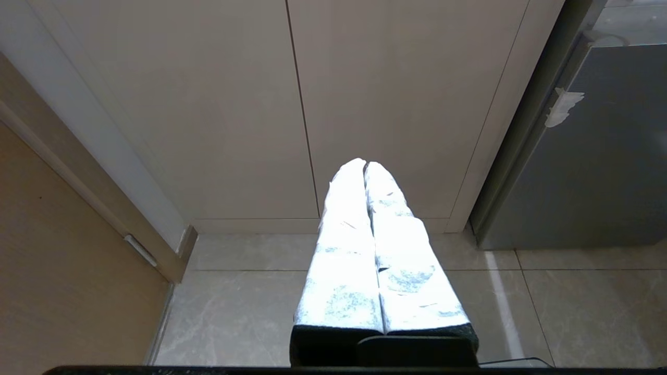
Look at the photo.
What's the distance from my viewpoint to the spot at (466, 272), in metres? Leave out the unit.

1.186

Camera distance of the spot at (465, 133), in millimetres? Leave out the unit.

895

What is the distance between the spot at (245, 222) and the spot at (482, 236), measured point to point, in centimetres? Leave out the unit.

85.4

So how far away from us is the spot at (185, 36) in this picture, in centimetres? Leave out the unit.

71.2

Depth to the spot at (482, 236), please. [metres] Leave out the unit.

1.154

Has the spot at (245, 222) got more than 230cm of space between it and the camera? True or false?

False

